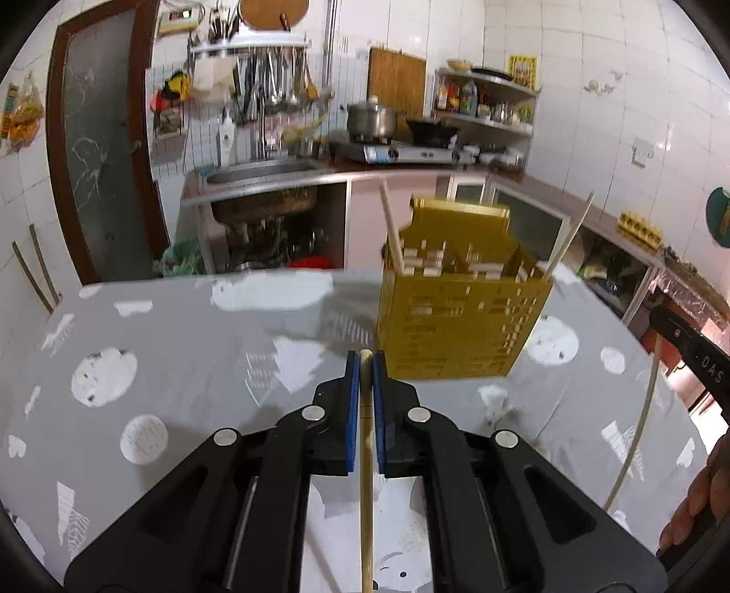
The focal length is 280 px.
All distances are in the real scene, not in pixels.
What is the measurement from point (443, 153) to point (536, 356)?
125.9 cm

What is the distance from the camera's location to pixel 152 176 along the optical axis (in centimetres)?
101.4

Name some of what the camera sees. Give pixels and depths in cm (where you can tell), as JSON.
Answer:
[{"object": "table", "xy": [192, 338], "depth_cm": 29.4}, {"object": "chopstick", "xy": [365, 461]}, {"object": "yellow holder", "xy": [461, 315], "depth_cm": 23.0}]

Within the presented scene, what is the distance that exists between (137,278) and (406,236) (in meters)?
1.653

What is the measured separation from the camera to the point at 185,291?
0.364 metres

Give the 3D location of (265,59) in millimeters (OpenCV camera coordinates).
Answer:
(-468, -1083, 930)

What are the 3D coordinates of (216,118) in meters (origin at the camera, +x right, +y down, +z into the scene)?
(-0.725, -0.837, 1.048)

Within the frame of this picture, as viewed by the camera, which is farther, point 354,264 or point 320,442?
point 354,264

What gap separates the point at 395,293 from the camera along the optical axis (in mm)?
217

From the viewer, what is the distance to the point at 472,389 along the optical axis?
0.889 feet

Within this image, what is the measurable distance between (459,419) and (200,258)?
1.191 meters

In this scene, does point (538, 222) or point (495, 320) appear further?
point (538, 222)

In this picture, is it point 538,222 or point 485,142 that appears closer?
point 538,222

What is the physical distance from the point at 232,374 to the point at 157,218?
1366 millimetres

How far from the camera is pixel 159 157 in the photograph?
3.235 feet

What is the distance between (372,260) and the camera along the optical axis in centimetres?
139.8

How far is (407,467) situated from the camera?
0.065m

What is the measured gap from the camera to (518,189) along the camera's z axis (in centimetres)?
128.1
